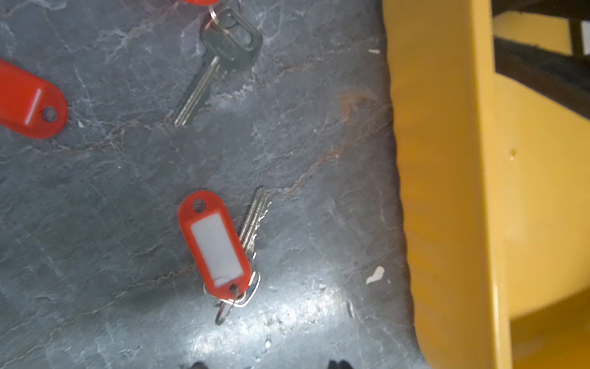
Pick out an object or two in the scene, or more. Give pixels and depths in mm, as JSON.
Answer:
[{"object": "table", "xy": [21, 327], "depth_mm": 118}]

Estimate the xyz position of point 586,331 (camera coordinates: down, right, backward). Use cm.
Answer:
(8.3, 17.2, -19.5)

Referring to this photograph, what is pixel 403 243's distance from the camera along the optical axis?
0.167 meters

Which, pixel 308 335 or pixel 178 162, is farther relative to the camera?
pixel 308 335

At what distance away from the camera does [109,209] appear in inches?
4.95

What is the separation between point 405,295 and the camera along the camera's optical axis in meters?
0.169

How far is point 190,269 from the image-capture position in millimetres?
137

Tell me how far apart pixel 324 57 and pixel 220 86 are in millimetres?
51

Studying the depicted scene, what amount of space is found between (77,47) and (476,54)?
0.472ft

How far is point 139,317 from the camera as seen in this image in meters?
0.131

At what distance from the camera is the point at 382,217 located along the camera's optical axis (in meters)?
0.163

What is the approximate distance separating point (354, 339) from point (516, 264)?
4.08 inches

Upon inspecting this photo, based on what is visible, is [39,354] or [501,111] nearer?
[39,354]

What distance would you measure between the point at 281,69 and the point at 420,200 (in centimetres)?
8.3

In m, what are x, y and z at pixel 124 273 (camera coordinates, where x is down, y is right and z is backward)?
(0.037, -0.076, -0.128)

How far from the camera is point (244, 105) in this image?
14.0 cm

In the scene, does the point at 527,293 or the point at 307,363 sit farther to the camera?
the point at 527,293

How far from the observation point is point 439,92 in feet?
0.380
